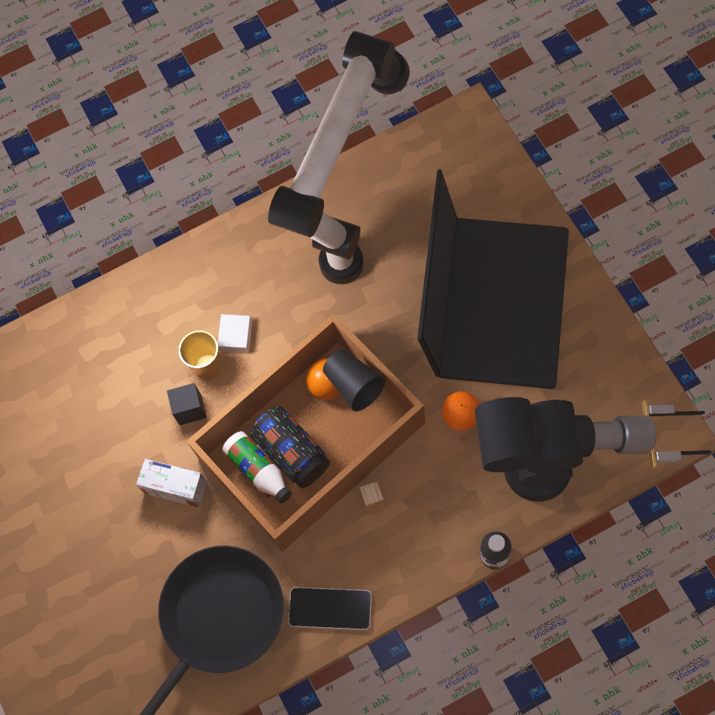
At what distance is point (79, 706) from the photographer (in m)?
2.528

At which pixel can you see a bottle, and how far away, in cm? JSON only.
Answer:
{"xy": [495, 550], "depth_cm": 245.6}

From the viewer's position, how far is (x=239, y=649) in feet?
8.329

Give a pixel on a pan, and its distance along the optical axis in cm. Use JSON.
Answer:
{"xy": [217, 613], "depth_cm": 256.4}

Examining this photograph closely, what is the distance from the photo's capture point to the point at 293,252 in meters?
2.808

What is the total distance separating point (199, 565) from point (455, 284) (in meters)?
0.766

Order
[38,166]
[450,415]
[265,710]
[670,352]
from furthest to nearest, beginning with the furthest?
[38,166], [670,352], [265,710], [450,415]

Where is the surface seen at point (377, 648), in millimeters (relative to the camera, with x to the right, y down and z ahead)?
(46, 681, 3123)

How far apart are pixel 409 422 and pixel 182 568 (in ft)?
1.701

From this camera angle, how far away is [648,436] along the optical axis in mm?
2423

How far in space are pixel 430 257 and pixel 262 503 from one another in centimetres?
58.4

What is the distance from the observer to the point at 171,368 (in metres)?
2.740

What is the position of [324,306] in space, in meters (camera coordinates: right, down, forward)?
(-0.067, -0.106, 2.763)

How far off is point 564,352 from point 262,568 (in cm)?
74.1

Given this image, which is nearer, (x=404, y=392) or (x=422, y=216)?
(x=404, y=392)

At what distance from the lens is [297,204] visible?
2.278 metres

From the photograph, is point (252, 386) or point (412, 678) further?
point (412, 678)

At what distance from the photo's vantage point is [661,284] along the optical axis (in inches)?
132.83

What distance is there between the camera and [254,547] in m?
2.606
